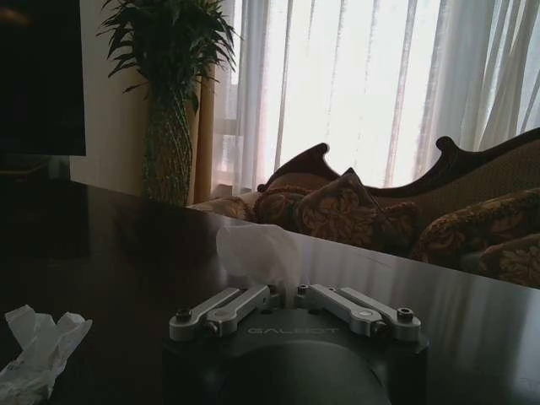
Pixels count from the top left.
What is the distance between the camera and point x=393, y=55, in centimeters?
approx. 197.4 centimeters
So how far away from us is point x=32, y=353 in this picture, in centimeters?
approx. 15.2 centimeters
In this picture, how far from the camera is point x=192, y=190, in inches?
approx. 104.5 inches
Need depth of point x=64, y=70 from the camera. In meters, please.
approx. 1.948 meters
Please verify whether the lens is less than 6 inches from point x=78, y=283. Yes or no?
no
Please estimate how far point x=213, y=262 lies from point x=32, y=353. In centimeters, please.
approx. 17.4 centimeters
